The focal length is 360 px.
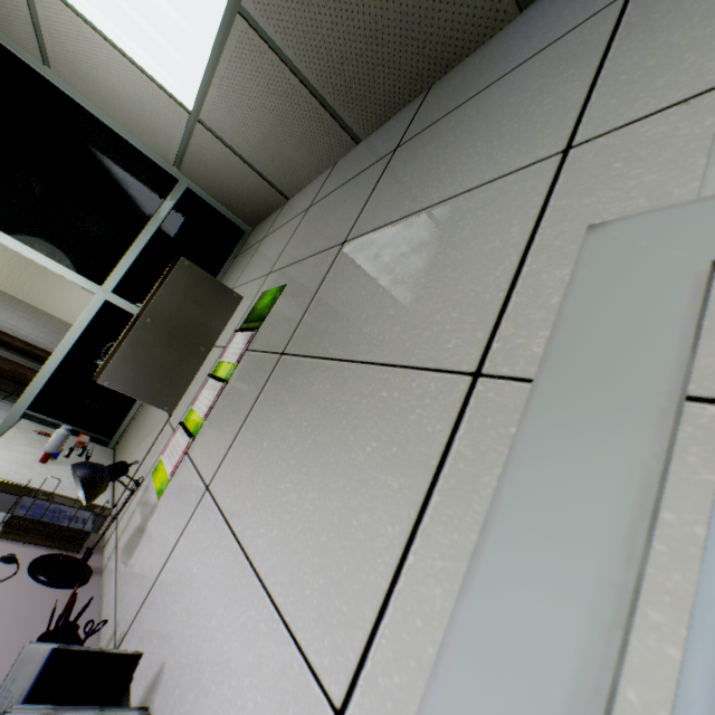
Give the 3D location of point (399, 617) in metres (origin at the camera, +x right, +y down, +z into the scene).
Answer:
(0.05, 0.33, 0.46)

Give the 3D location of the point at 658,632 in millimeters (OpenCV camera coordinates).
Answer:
(247, 225, 293)

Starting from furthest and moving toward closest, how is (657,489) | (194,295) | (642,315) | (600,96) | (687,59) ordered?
(194,295) → (600,96) → (687,59) → (642,315) → (657,489)

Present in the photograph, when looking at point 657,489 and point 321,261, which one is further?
point 321,261

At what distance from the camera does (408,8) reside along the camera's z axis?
1.34m

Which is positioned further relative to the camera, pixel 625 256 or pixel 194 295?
pixel 194 295

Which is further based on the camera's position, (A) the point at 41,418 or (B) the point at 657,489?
(A) the point at 41,418

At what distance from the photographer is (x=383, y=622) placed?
1.54 ft

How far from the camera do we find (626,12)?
77 centimetres

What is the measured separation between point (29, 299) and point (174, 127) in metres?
6.29

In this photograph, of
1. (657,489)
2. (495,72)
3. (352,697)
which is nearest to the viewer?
(657,489)

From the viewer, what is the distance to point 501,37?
1244mm

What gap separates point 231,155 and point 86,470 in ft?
7.84

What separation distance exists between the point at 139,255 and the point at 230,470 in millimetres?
2834

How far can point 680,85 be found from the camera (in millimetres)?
561

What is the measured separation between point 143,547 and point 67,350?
2.33m

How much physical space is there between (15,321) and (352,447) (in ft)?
28.5

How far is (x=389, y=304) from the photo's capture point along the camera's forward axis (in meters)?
0.88

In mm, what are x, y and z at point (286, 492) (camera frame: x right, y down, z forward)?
(-157, 298, 792)

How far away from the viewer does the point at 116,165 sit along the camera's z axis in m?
3.00

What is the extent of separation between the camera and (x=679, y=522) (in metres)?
0.32

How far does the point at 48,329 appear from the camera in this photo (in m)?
6.87

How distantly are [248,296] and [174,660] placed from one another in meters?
1.72
